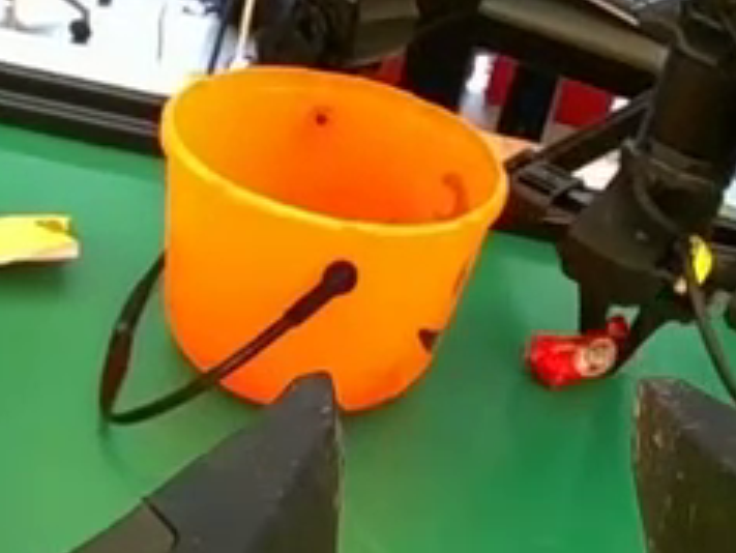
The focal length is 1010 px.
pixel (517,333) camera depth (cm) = 64
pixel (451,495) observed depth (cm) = 51
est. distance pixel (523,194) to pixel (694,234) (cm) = 18
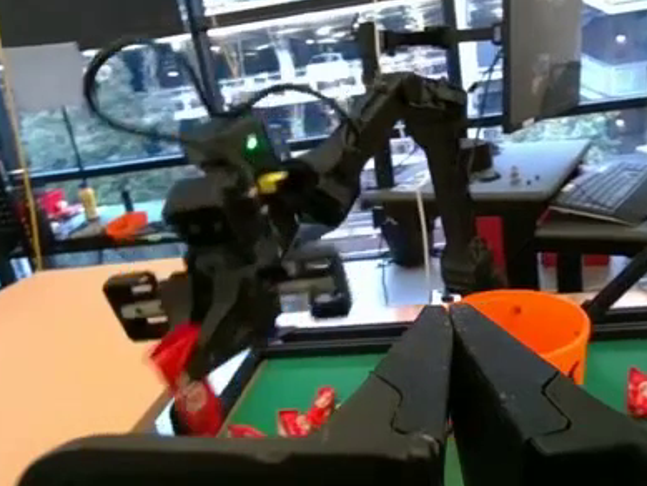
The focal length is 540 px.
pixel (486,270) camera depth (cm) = 76
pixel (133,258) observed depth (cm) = 222
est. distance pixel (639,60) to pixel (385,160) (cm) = 257
